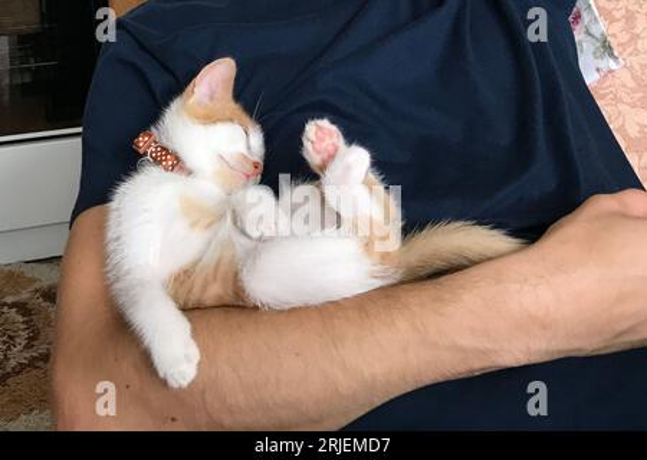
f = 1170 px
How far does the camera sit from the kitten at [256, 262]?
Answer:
~61.4 centimeters.
